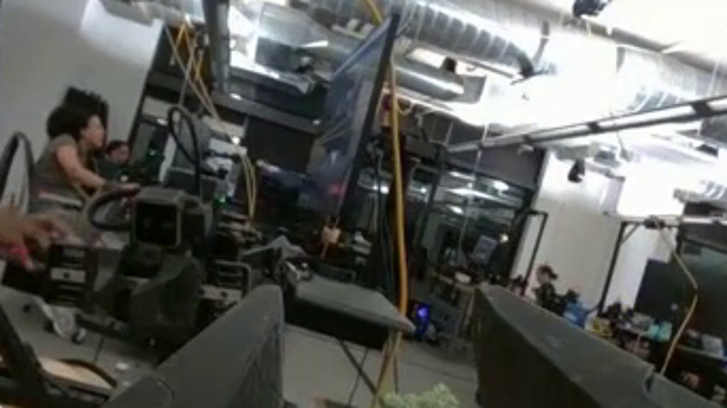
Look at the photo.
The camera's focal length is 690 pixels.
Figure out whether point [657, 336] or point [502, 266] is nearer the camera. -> Point [657, 336]
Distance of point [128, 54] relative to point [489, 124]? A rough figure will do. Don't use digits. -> Two hundred sixty-six centimetres
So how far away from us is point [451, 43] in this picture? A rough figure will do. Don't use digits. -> Four hundred sixty-two centimetres
